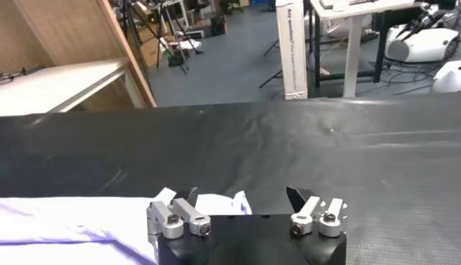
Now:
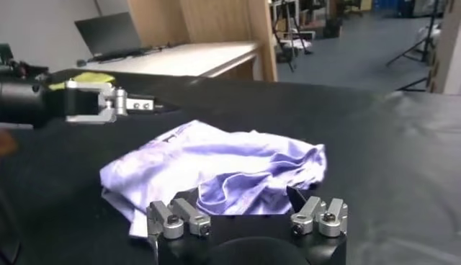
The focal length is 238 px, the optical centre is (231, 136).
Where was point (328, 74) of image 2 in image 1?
[218, 71]
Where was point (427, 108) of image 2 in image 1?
[222, 119]
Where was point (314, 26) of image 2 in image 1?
[202, 25]
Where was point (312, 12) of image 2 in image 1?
[199, 11]
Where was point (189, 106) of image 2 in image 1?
[21, 156]
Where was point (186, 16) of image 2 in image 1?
[39, 35]
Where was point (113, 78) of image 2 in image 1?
out of view
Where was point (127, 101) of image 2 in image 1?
out of view
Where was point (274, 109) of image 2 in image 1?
[105, 143]
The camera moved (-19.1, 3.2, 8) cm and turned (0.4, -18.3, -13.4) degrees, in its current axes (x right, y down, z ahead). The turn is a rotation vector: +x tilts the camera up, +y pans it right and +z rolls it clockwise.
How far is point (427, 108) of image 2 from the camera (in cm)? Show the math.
Same point in image 1: (222, 119)
Lens distortion: small
Without the rotation = (222, 119) rotated by (-0.4, 18.3, 13.4) degrees = (303, 127)
Disparity in x = 303 - 427 = -124 px
Pixels from centre = 303 - 231 = 72 px
Depth = (focal length * move right - pixels from centre * move ahead) / disparity = (238 * (-19.1) - 72 * 8) / (-124) = (-4545.8 - 576) / (-124) = -5121.8 / (-124) = 41.3 cm
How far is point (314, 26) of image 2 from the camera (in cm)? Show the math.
Same point in image 1: (202, 25)
Lens distortion: small
Without the rotation = (202, 25) rotated by (-0.4, 18.3, 13.4) degrees = (305, 29)
Disparity in x = 305 - 314 = -9 px, too small to triangulate
Estimated depth: about 506.6 cm
